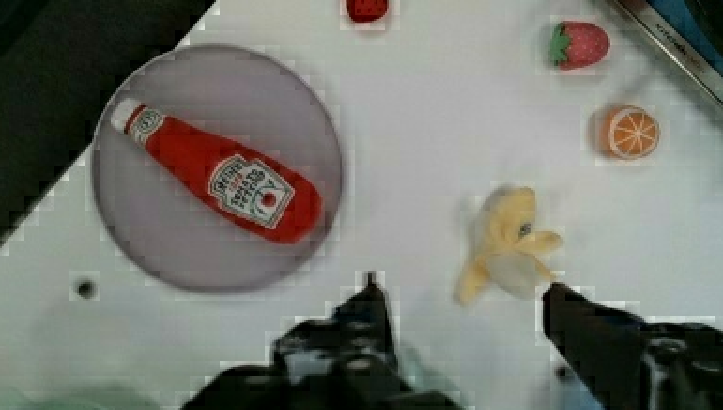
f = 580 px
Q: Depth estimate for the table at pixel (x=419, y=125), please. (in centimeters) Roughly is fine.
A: 60 centimeters
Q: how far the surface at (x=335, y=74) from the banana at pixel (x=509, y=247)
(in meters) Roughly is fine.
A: 0.25 meters
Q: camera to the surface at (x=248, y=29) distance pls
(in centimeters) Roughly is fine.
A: 59 centimeters
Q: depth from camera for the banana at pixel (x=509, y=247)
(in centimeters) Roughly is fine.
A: 60 centimeters
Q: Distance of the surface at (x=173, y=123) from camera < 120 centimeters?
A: yes
